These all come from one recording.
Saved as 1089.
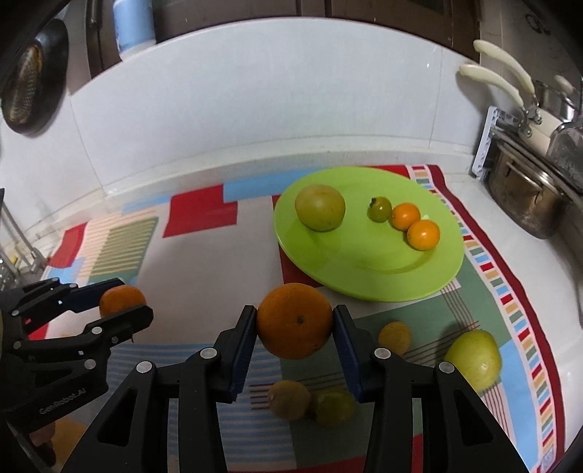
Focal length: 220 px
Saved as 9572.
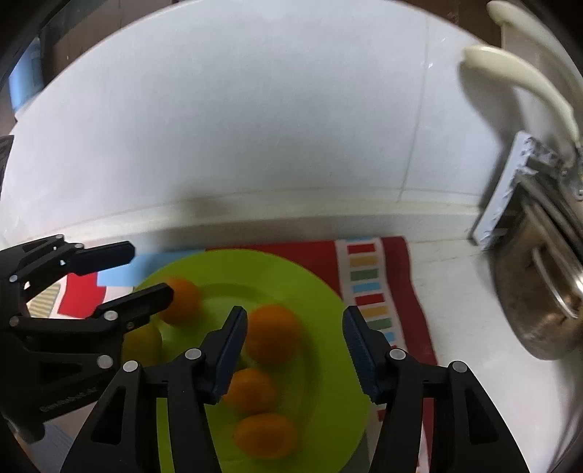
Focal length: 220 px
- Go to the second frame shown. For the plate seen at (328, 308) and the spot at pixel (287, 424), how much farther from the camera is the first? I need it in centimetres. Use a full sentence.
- The additional distance from the camera to the plate seen at (328, 308), beyond the spot at pixel (287, 424), is 6.7 centimeters.
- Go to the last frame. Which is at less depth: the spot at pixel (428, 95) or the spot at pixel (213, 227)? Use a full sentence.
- The spot at pixel (428, 95) and the spot at pixel (213, 227) differ in depth, and the closer of them is the spot at pixel (428, 95).
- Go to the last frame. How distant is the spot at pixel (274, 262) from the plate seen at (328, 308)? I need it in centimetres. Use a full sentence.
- The plate seen at (328, 308) and the spot at pixel (274, 262) are 6.1 centimeters apart.
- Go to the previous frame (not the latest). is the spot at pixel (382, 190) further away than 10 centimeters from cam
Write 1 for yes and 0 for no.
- 1
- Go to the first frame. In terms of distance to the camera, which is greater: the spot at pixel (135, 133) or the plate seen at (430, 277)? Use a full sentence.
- Between the spot at pixel (135, 133) and the plate seen at (430, 277), the greater distance from the camera belongs to the spot at pixel (135, 133).
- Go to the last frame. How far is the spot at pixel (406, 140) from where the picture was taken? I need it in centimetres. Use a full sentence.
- Relative to the camera, the spot at pixel (406, 140) sits at a depth of 16.6 centimeters.
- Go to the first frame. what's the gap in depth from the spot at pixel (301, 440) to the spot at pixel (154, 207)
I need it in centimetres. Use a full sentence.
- The difference in camera distance, the spot at pixel (154, 207) minus the spot at pixel (301, 440), is 18.2 centimeters.
